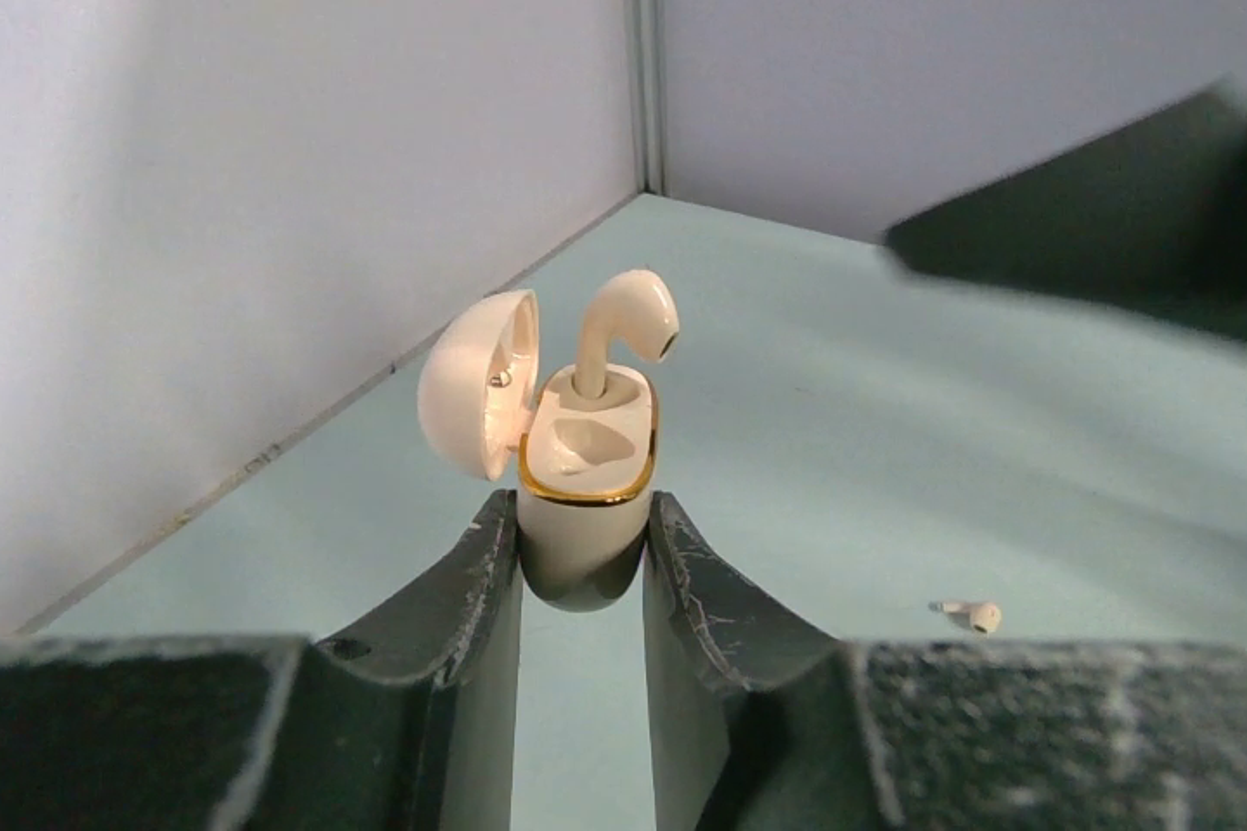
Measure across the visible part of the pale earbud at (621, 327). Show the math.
True size ≈ 2.1 cm
Edge pixels: (577, 355), (671, 297)
Apparent size = √((671 - 577)² + (355 - 297)²) = 110 px
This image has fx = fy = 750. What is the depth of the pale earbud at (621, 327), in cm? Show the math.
Depth = focal length × true size / apparent size = 750 × 2.1 / 110 = 14.3 cm
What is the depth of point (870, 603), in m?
0.441
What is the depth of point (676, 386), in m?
0.611
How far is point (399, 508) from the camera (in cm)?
53.9
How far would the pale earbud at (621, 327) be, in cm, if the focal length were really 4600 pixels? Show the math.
Depth = focal length × true size / apparent size = 4600 × 2.1 / 110 = 87.8 cm
